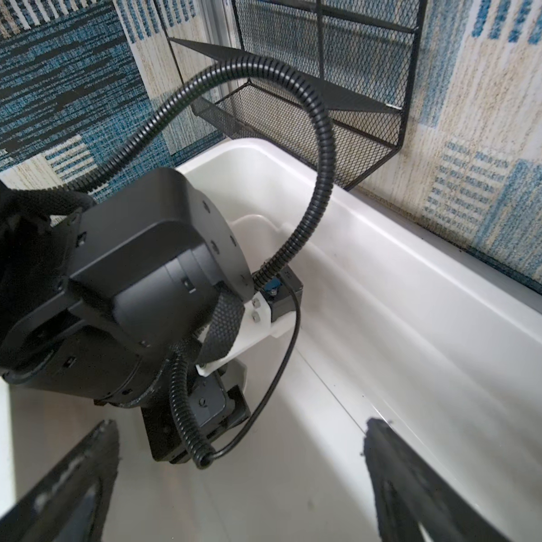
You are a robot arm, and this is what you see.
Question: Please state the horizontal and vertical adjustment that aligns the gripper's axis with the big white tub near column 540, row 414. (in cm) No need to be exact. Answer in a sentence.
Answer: The in-plane displacement from the gripper axis to the big white tub near column 540, row 414 amounts to 14 centimetres right and 3 centimetres down.

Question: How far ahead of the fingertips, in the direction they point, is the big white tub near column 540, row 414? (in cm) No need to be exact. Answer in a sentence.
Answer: For the fingertips to be even with the big white tub, the arm must advance 3 centimetres.

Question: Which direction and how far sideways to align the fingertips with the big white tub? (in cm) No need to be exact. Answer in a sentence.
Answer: Measured sideways from the fingers, the position of the big white tub is 14 centimetres right.

